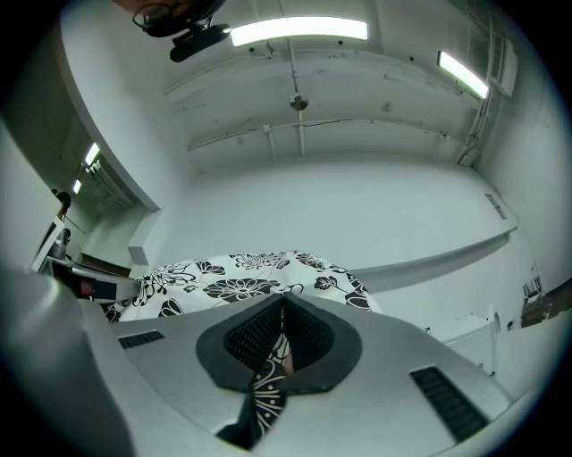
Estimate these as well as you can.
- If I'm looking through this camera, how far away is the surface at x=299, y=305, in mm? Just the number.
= 78
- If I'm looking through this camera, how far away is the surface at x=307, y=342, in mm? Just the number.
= 65
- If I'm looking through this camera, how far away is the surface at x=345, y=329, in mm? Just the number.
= 51
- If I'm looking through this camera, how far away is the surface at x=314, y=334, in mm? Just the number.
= 62
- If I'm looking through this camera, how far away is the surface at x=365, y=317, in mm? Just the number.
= 60
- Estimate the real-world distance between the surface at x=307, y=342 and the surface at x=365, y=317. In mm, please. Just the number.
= 37
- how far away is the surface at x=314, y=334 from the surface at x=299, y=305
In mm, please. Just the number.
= 20
